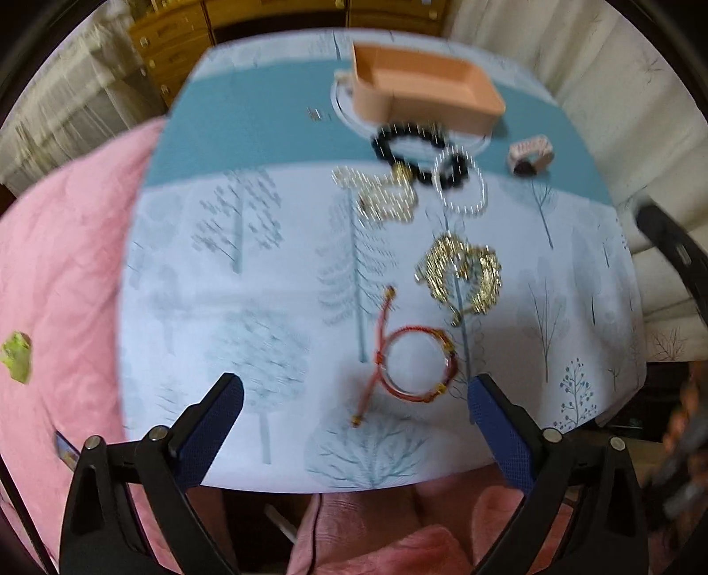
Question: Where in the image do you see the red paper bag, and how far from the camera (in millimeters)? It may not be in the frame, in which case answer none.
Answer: none

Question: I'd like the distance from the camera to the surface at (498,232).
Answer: Roughly 232 millimeters.

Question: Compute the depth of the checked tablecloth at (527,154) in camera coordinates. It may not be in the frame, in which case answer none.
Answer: none

